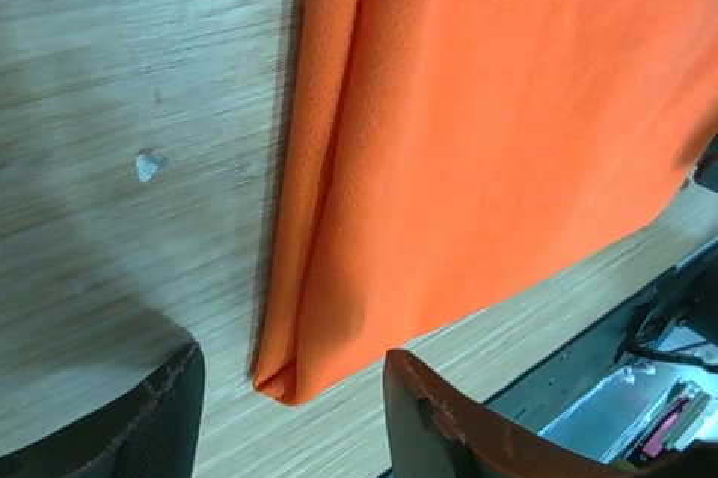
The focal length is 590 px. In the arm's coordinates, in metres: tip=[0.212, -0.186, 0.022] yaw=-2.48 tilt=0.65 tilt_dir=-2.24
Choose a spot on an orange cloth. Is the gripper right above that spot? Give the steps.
Orange cloth: at (516, 82)
Spot straight below the gripper: (271, 329)
Gap right in the image: about 0.073 m
Gap up in the image: about 0.052 m
Image right, in the arm's axes = (cos(yaw), sin(yaw)) = (cos(-2.48), sin(-2.48)) = (-0.789, -0.614)
Image up, in the arm's axes = (-sin(yaw), cos(yaw)) = (0.614, -0.789)
Move = gap right * image right + gap up * image up = 0.073 * (-0.789, -0.614) + 0.052 * (0.614, -0.789) = (-0.026, -0.086) m
Target = tip + move = (0.212, -0.186) + (-0.026, -0.086) = (0.186, -0.272) m
Distance to move = sqrt((-0.026)^2 + (-0.086)^2) = 0.090 m
Lined up (within 0.02 m)? 0.090 >= 0.02, so no
